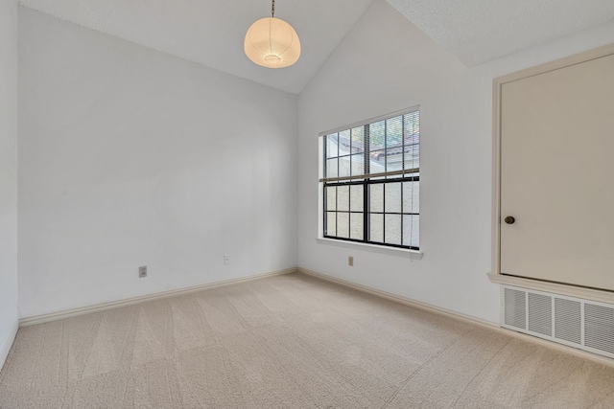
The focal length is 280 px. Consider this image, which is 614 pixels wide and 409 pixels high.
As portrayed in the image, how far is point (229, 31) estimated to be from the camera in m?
3.12

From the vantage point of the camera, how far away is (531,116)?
7.02 ft

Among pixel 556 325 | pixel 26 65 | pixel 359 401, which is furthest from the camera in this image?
pixel 26 65

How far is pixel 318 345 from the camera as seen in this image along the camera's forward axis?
2.12 m

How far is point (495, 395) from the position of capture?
61.6 inches

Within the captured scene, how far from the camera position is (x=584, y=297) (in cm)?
192

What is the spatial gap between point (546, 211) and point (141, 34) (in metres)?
4.09

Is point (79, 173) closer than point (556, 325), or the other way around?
point (556, 325)

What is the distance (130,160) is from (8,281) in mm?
1418

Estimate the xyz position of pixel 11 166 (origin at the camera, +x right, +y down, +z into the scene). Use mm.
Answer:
(-2337, -303, 2180)

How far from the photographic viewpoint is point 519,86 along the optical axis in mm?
2195

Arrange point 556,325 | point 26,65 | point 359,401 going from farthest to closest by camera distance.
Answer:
point 26,65
point 556,325
point 359,401

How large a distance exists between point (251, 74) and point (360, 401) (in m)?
3.74

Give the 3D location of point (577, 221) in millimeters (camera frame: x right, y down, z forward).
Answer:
(1916, 123, 1958)

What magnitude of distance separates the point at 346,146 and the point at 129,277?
3.01 metres

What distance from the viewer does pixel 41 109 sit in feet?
8.23

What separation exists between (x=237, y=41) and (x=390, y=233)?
113 inches

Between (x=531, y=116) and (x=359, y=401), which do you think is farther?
(x=531, y=116)

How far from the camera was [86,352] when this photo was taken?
2.02 metres

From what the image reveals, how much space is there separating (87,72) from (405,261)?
147 inches

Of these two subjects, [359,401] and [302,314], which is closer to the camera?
[359,401]

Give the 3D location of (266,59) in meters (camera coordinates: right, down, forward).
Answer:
(-0.32, -1.14, 2.17)

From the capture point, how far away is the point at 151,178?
308 cm
